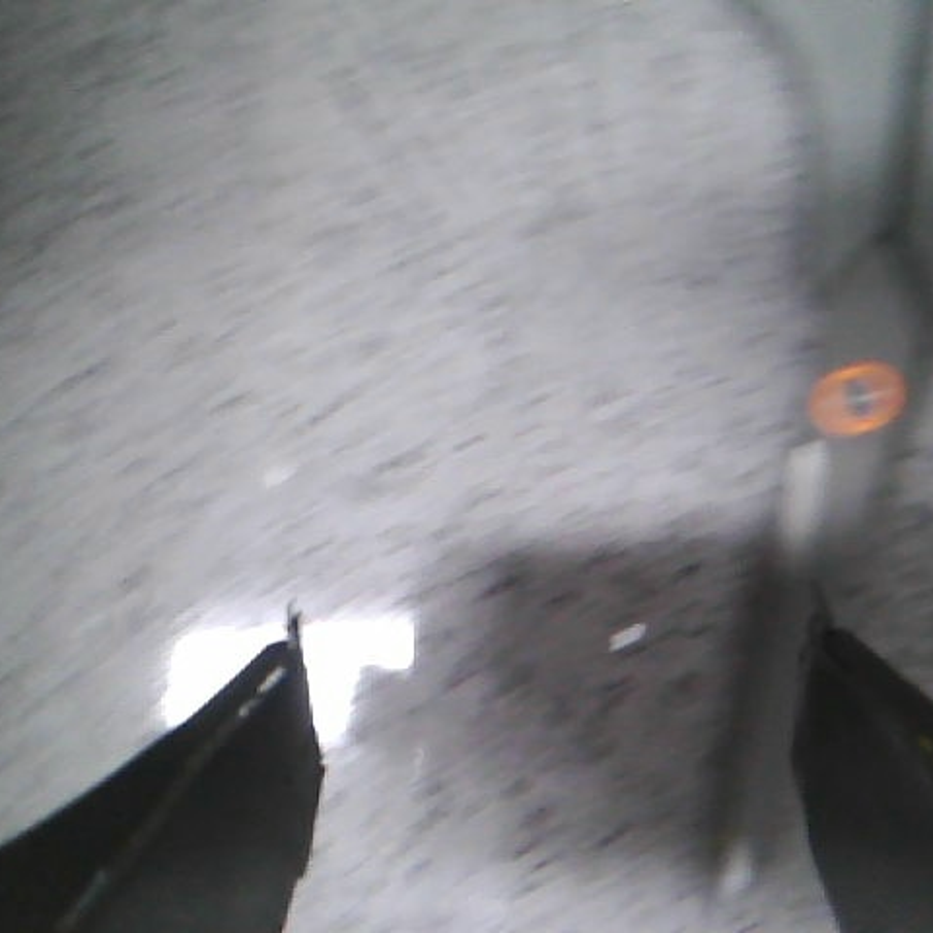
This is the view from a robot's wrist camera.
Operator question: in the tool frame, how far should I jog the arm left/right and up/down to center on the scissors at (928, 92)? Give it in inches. right by 2.4 inches and up by 2.8 inches
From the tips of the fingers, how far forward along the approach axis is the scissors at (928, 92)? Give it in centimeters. 6.4 centimeters
